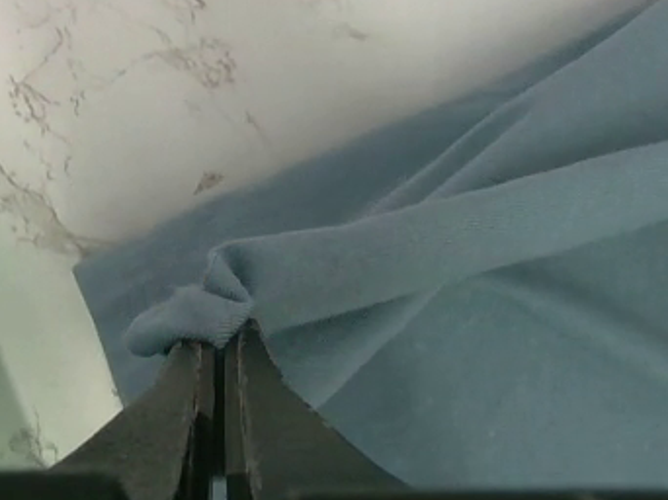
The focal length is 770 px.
Tell me how far it is between the spot at pixel (65, 36) and the spot at pixel (522, 34).
A) 9.5 cm B) 5.4 cm C) 16.7 cm D) 3.1 cm
=> C
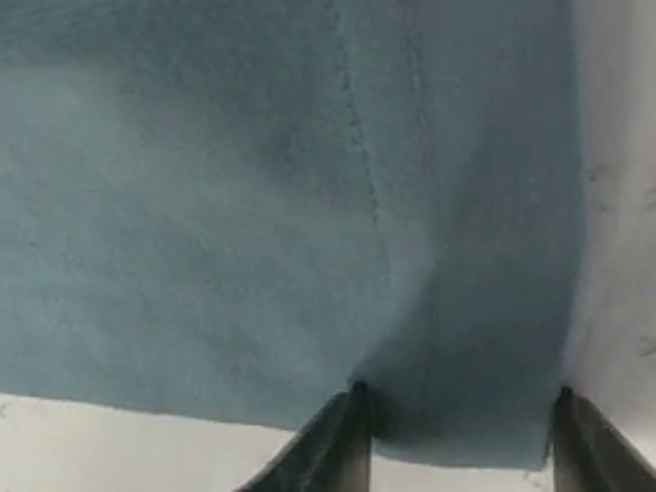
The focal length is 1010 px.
Tell me how far it is between the spot at pixel (539, 29) and the spot at pixel (421, 116).
=> 1.8 cm
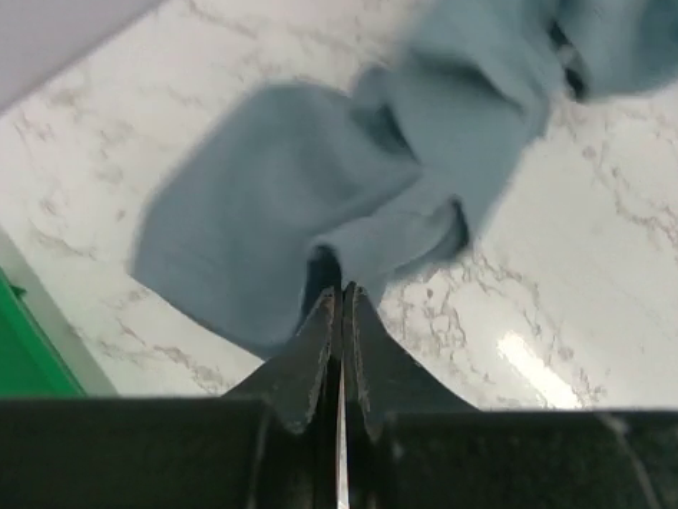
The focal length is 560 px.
Tell me how far it is between the spot at pixel (607, 341) and the spot at pixel (618, 126).
A) 21.2 cm B) 34.5 cm
=> A
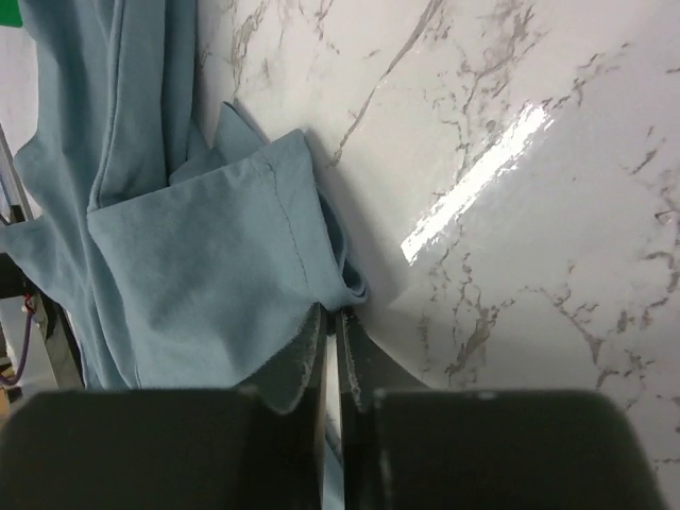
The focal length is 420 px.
Tell me how far it is between the spot at pixel (82, 53) and the spot at pixel (244, 323).
A) 7.3 cm B) 11.8 cm C) 19.2 cm D) 4.5 cm
=> C
